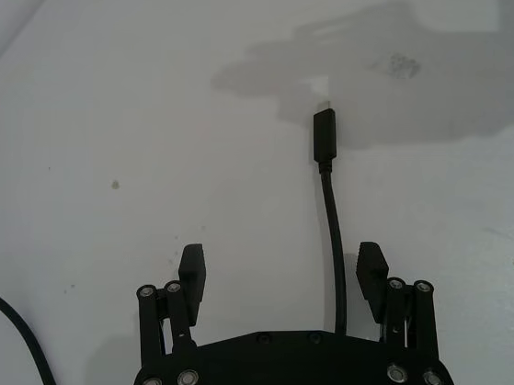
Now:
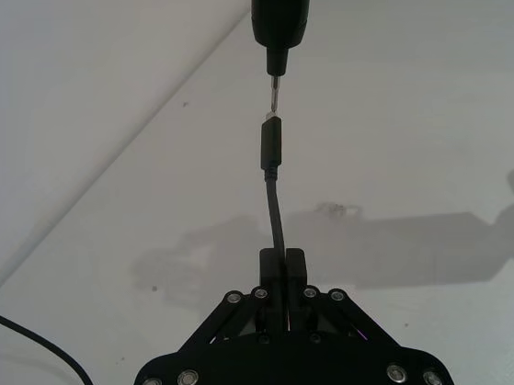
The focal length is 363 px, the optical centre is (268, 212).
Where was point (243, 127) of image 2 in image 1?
out of view
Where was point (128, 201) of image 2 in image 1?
[76, 47]
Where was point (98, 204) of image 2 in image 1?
[34, 51]
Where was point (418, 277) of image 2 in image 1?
out of view
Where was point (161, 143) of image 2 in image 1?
out of view
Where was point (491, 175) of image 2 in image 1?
out of view
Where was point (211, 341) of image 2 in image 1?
on the gripper
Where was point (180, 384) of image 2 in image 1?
on the gripper
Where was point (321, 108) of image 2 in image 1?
out of view
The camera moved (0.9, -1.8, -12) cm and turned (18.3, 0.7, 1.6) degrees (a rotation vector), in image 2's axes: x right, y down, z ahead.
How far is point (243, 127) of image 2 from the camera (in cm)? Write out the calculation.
In image 1: out of view, so can't triangulate
Depth by eye: about 46.6 cm
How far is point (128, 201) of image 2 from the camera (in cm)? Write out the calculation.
In image 1: (76, 47)
Lens distortion: small
Without the rotation = (76, 47) rotated by (-18.3, -0.7, -1.6) degrees = (84, 177)
Disparity in x = 84 - 128 = -44 px
Pixels from centre = 84 - 268 = -184 px
Depth = (focal length * move right - pixels from centre * move ahead) / disparity = (363 * 0.9 - (-184) * (-12)) / (-44) = (326.7 - 2208) / (-44) = -1881.3 / (-44) = 42.8 cm
